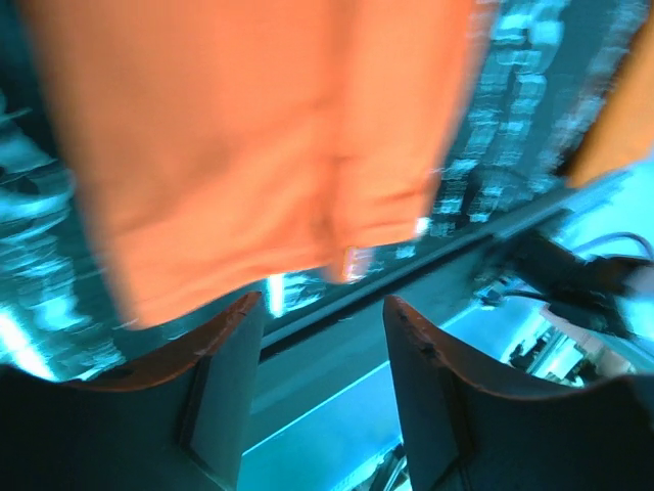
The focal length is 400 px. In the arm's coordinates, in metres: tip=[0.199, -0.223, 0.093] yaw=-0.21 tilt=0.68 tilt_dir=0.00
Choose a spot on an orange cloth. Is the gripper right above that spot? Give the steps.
Orange cloth: at (248, 140)
Going straight down, the gripper lands at: (231, 209)
Error right in the picture ≈ 0.015 m
Error up in the picture ≈ 0.031 m
Picture right, in the arm's axes = (cos(yaw), sin(yaw)) = (cos(-0.21), sin(-0.21)) = (0.978, -0.208)
Picture up, in the arm's axes = (-sin(yaw), cos(yaw)) = (0.208, 0.978)
Move = error right × picture right + error up × picture up = 0.015 × (0.978, -0.208) + 0.031 × (0.208, 0.978) = (0.021, 0.027) m
Goal = tip + move = (0.199, -0.223) + (0.021, 0.027) = (0.220, -0.196) m
Length of the move = √(0.021² + 0.027²) = 0.034 m
Lined up (within 0.02 m)? 0.034 ≥ 0.02, so no
